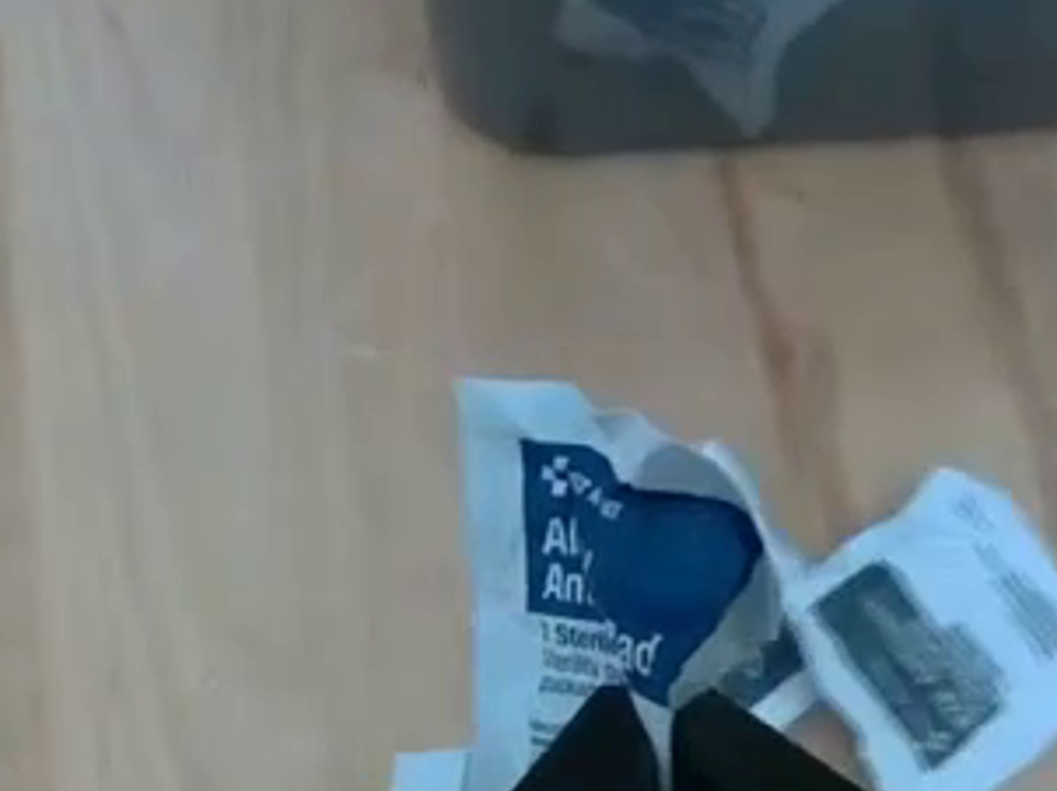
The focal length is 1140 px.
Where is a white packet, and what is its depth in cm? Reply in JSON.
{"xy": [967, 652], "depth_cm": 20.4}
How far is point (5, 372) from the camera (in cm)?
20.9
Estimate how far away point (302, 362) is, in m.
0.214
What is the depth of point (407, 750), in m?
0.196
